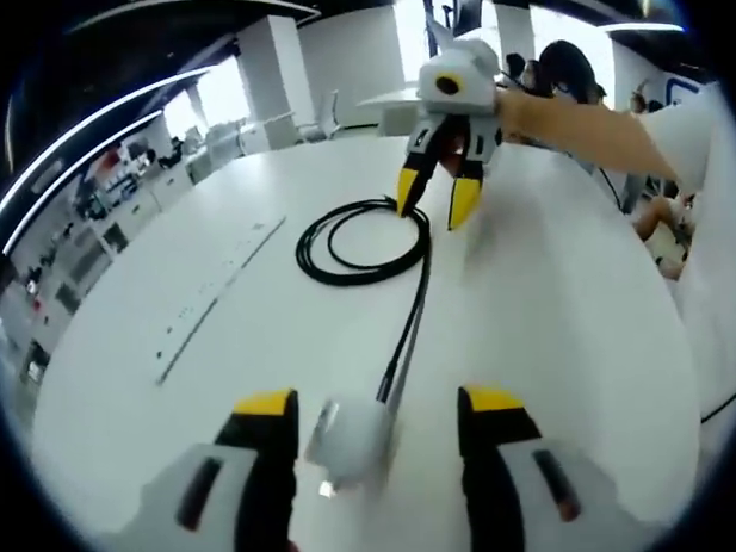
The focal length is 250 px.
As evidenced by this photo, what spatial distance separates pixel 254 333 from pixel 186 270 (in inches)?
8.24

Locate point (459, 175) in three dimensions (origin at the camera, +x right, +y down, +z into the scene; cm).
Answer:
(8.4, -9.2, 20.7)

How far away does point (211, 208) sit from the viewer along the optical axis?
48.4 centimetres

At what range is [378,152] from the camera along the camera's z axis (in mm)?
542

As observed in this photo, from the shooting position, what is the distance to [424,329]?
0.640 feet

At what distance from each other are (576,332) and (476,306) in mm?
100

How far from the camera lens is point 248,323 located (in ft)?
0.736

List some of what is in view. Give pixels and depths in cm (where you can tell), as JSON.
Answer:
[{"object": "white table", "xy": [558, 311], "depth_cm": 17.8}, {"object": "white charger adapter", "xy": [350, 438], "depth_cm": 10.9}, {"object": "black coil", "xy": [362, 240], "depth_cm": 29.4}, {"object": "black cable", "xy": [406, 328]}]

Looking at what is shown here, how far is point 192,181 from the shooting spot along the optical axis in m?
1.811

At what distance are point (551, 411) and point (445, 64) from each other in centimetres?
29.8

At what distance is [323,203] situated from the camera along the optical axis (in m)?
0.381

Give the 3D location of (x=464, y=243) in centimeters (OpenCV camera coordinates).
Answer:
(10.7, -3.6, 26.4)

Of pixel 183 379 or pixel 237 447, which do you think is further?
pixel 183 379

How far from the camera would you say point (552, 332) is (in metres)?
0.167

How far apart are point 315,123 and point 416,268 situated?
3.069 metres

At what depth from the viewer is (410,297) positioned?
0.221 m

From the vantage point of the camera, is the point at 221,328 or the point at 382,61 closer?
the point at 221,328

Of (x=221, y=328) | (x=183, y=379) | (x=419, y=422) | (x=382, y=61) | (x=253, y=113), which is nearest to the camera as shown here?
(x=419, y=422)
